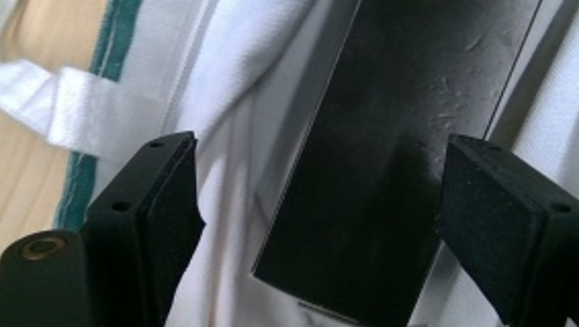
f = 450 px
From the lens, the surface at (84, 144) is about 13.1 centimetres away.
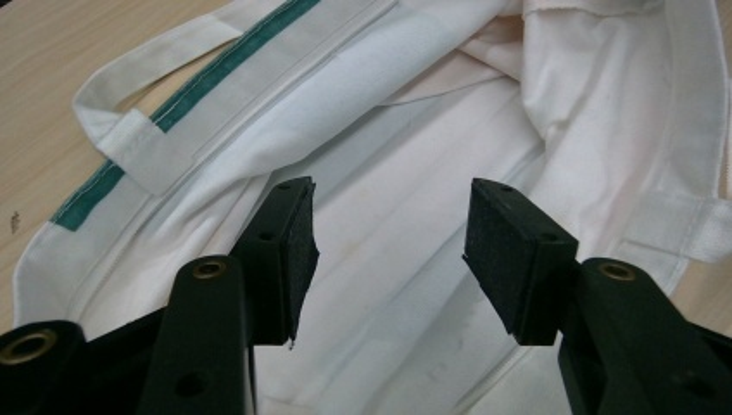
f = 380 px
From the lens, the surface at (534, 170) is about 19.9 centimetres away.
